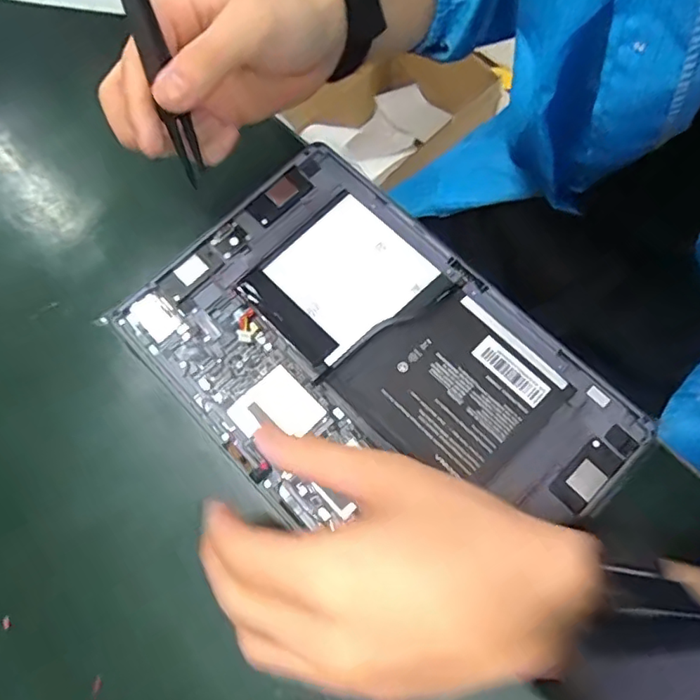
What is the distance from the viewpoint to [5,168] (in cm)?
38.4

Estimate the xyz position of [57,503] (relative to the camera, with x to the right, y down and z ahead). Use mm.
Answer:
(-171, 90, 320)

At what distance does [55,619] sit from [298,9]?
35.1 centimetres

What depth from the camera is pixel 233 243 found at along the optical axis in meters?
0.33

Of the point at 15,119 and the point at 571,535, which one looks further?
the point at 15,119

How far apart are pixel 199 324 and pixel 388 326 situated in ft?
0.35

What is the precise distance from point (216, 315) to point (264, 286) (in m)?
0.03

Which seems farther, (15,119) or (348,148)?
(348,148)

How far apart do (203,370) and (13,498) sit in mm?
139

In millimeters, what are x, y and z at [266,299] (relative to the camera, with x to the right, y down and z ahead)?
(-48, -29, 316)

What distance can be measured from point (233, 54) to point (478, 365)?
0.19 meters

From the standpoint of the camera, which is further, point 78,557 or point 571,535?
point 78,557

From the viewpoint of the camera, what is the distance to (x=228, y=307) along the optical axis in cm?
31.6

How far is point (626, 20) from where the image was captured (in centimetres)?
23.5

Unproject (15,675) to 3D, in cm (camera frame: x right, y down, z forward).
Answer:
(-17.7, 17.2, 28.7)

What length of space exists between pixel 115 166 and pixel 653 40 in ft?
1.12

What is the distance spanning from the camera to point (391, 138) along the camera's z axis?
3.553 ft

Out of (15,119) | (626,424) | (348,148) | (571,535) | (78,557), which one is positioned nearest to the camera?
(571,535)

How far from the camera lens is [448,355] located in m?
0.30

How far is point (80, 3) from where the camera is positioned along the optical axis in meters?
0.35

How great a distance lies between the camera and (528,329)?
30.1 cm

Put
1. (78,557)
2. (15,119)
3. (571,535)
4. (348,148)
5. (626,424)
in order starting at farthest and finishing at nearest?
(348,148) → (15,119) → (78,557) → (626,424) → (571,535)

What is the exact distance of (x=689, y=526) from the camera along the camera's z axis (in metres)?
0.28
